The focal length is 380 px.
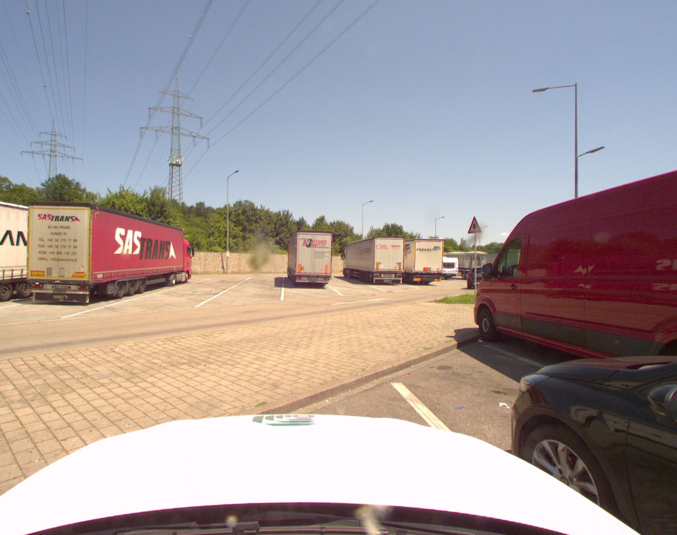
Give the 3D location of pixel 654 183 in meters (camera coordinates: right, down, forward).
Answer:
(3.41, -0.91, 4.87)

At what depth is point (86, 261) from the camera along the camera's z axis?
13295 millimetres

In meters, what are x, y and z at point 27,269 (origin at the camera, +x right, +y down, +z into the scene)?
(-13.97, 0.09, 15.20)

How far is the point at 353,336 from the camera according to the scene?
26.2 feet

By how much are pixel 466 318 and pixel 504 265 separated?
134 inches

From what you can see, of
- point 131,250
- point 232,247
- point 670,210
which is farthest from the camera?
point 232,247

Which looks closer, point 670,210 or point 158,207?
point 670,210

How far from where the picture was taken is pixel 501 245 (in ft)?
26.6

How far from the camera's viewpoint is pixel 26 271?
42.9ft

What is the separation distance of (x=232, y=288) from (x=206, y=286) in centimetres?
232

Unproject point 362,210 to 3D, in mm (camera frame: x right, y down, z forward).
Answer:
(3623, -10011, 70324)

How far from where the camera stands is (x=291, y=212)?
2463 inches

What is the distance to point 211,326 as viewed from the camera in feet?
30.7

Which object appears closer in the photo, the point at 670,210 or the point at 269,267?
the point at 670,210

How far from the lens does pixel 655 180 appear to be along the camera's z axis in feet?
15.9

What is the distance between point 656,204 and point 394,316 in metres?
7.28

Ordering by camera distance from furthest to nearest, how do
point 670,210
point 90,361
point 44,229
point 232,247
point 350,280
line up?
point 232,247 → point 350,280 → point 44,229 → point 90,361 → point 670,210

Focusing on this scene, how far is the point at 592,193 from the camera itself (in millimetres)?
5848

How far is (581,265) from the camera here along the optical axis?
584 cm

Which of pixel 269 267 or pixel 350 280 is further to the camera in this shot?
pixel 269 267

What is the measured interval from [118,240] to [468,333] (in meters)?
14.8

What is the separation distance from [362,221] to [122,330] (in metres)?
63.1

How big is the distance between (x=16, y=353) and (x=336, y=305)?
1109cm
